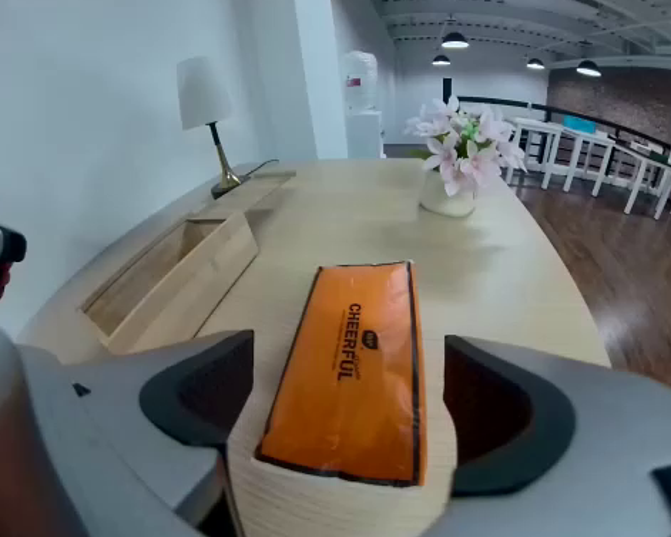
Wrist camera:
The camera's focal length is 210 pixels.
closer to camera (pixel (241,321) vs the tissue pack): tissue pack
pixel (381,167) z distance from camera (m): 0.573
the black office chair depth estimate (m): no black office chair in view
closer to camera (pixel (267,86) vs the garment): not visible
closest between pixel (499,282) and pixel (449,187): pixel (499,282)
